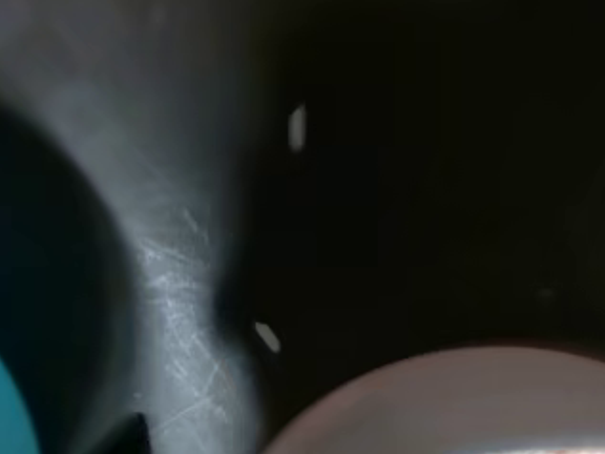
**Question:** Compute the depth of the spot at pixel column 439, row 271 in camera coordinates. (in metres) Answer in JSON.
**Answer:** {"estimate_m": 0.110}

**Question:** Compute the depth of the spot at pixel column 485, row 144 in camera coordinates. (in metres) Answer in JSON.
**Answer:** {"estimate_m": 0.104}

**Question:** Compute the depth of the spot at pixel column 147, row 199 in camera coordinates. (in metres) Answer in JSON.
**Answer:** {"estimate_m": 0.108}

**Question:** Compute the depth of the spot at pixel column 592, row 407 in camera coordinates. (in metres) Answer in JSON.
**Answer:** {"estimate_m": 0.109}

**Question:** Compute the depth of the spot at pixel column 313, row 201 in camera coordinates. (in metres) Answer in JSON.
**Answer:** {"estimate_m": 0.107}

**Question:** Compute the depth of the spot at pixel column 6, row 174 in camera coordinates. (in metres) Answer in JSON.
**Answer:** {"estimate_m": 0.107}

